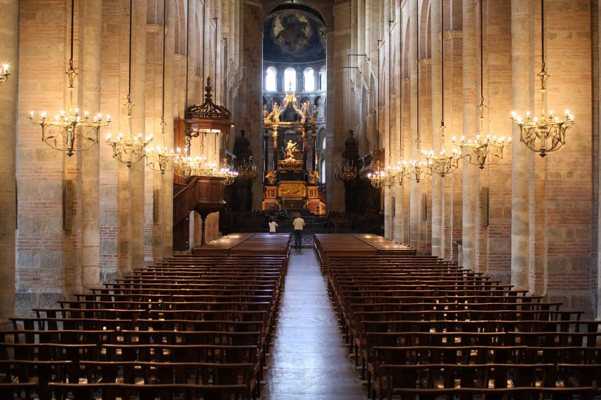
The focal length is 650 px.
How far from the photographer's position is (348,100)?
162ft

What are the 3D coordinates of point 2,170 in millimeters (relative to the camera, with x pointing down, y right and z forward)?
(-433, -4449, 9695)

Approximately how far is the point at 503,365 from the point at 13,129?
781cm

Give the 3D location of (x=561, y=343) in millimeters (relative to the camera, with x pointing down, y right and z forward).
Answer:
(1721, 3135, 7797)

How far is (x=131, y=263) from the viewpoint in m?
17.0

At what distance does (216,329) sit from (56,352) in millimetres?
2101

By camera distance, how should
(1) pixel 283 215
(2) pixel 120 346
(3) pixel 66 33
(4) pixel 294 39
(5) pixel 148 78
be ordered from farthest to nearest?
(4) pixel 294 39
(1) pixel 283 215
(5) pixel 148 78
(3) pixel 66 33
(2) pixel 120 346

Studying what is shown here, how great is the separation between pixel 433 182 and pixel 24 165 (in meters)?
14.0

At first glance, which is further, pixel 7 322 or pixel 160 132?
pixel 160 132

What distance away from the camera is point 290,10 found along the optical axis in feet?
185

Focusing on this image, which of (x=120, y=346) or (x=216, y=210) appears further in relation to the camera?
(x=216, y=210)

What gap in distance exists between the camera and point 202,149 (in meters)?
27.6

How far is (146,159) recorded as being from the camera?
19312mm

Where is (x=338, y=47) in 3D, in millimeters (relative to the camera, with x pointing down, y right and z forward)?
(-11600, 2883, 49531)

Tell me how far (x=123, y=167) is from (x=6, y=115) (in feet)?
23.0

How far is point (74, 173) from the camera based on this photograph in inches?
496

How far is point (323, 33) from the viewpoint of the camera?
59.0 metres

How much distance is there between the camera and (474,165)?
58.2ft

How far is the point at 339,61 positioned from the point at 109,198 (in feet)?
117

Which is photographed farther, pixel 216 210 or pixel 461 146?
pixel 216 210

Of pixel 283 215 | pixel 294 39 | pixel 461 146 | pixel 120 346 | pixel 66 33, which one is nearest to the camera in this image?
pixel 120 346

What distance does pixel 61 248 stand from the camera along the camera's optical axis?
40.3ft

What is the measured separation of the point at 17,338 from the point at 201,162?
15.4 m
